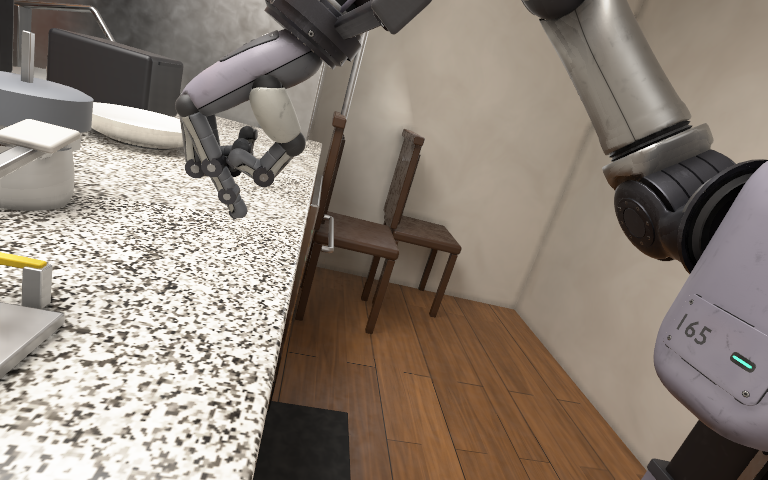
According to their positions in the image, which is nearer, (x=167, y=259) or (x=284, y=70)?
(x=284, y=70)

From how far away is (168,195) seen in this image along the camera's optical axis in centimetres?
75.6

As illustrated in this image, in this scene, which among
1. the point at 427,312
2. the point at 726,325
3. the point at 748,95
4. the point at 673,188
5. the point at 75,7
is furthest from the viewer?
the point at 427,312

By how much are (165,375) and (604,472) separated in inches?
78.63

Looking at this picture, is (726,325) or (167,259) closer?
(726,325)

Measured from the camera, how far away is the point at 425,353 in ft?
7.447

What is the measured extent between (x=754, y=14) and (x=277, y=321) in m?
2.480

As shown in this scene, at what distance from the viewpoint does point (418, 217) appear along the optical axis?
2.908m

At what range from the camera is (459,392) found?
2.023m

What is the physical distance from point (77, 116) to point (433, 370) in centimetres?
190.0

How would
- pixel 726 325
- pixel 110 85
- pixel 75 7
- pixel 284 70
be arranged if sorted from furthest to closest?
pixel 75 7
pixel 110 85
pixel 726 325
pixel 284 70

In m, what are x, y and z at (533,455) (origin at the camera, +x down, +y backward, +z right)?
(0.887, -1.753, 0.615)

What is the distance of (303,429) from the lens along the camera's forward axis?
1513 millimetres

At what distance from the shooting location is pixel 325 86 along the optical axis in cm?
256.7

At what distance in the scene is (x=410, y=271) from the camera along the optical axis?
9.961 feet

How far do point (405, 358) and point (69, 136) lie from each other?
196.3cm

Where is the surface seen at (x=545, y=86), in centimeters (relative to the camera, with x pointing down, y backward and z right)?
(-97.7, -271.2, 102.8)

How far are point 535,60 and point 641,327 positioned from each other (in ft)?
5.501

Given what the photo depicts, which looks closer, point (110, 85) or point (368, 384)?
point (110, 85)

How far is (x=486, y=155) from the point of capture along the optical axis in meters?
2.818

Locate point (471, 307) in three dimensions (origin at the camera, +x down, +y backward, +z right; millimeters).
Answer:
(481, -3040, 624)

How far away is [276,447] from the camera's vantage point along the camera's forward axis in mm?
1407

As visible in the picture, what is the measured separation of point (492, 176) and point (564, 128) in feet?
1.832
